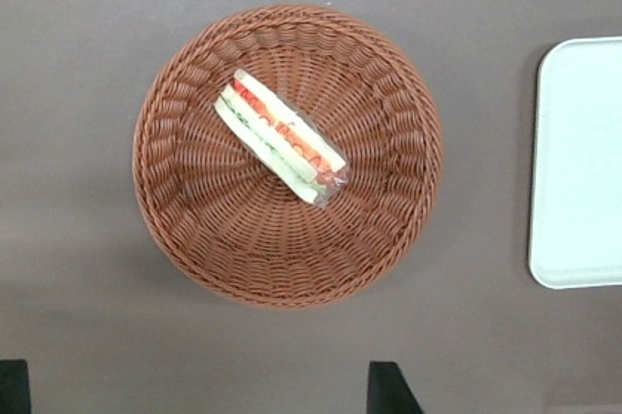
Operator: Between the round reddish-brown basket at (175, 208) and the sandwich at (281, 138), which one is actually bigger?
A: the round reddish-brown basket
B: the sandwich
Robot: A
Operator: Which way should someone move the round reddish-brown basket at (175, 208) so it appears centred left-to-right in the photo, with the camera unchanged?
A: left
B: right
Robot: B
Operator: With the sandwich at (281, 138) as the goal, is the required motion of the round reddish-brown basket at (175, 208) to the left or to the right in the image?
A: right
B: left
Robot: A
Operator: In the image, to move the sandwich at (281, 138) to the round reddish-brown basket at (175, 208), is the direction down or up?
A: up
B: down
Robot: B
